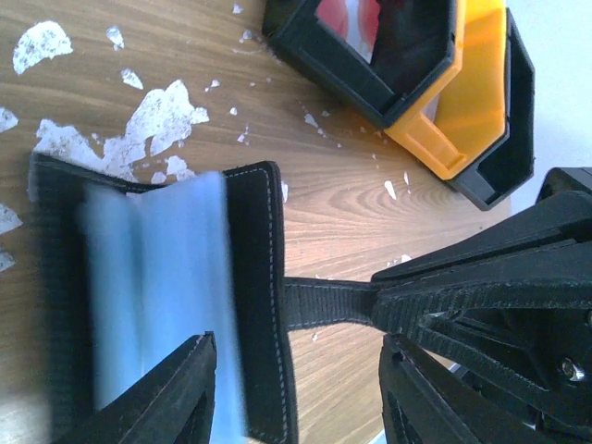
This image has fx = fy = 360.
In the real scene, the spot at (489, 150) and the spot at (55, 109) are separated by 34.6cm, point to point.
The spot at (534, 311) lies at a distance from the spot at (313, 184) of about 16.2cm.
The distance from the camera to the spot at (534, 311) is 12.7cm.
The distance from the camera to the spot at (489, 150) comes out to 34.3cm.
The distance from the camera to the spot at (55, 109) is 14.8cm.
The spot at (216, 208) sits 12.6cm from the camera.
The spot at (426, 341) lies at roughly 12.1cm from the camera.
